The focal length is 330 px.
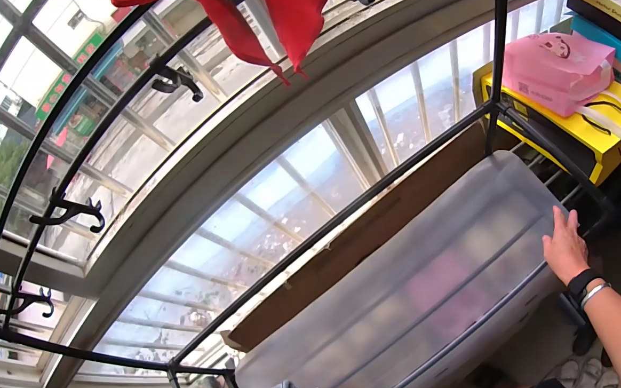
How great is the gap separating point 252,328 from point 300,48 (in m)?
0.629

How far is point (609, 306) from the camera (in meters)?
0.268

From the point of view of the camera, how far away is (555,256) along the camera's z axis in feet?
1.312

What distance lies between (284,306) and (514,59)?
730mm

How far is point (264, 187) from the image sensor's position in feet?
5.738

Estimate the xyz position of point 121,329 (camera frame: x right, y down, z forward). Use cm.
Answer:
(-48.9, 29.6, 66.6)

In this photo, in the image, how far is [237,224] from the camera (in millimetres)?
1934

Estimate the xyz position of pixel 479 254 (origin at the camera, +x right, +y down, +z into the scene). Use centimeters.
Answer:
(36.2, 12.5, 63.1)

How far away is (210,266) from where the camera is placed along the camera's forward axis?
65.73 inches

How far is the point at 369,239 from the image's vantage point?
0.677m

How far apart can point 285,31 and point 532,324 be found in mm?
1017

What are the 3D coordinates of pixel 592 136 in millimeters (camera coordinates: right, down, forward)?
(526, -141, 454)

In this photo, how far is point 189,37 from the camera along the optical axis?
212mm

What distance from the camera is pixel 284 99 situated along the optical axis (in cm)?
43.6

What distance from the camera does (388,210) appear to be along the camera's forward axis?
68.8cm
